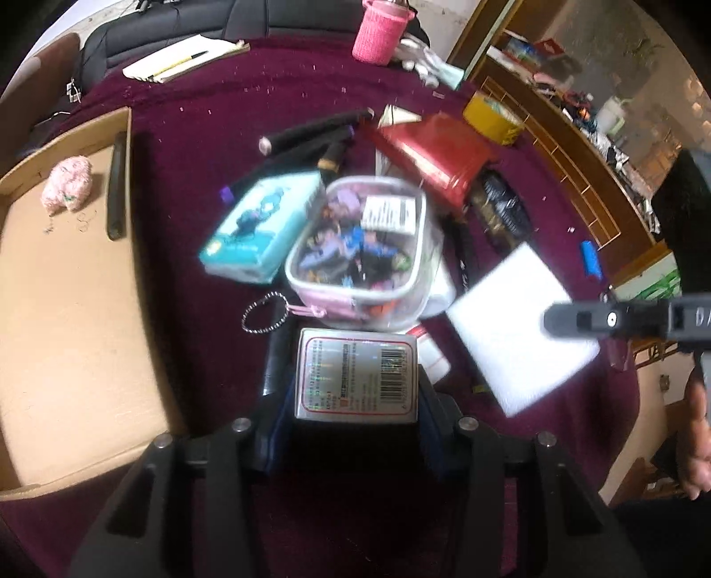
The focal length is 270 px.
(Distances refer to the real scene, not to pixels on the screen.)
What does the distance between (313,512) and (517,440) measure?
4.47 inches

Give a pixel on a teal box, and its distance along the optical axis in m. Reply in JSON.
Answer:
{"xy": [261, 226], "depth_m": 0.137}

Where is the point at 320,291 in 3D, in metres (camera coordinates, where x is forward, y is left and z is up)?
(0.125, 0.016, 0.004)

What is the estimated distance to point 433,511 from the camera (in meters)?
0.13

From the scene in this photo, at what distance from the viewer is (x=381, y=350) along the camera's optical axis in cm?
9.5

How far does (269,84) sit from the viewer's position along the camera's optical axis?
261mm

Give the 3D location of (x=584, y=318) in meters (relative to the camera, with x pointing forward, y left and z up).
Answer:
(0.102, -0.116, -0.009)

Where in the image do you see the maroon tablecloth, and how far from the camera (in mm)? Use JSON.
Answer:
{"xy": [186, 146], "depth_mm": 188}

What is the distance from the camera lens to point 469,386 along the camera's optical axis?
171 millimetres

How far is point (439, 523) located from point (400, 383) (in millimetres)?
126

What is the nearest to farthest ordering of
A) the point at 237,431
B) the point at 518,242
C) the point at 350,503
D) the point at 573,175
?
the point at 237,431
the point at 350,503
the point at 518,242
the point at 573,175

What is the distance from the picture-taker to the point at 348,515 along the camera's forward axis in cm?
11.8

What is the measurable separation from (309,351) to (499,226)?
23.0 cm

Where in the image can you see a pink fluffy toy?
(66, 182)

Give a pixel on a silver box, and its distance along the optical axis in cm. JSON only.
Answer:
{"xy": [357, 378], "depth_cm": 9.1}

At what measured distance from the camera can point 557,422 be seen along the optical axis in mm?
180

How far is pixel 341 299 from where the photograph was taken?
0.12m

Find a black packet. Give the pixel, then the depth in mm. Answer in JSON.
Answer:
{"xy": [502, 209], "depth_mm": 235}

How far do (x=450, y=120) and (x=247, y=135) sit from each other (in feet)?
0.64

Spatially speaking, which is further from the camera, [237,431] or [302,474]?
[302,474]

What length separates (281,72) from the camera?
283mm

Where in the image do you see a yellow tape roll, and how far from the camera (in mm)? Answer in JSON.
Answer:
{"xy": [488, 118], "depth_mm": 340}

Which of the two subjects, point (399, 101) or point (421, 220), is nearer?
point (421, 220)
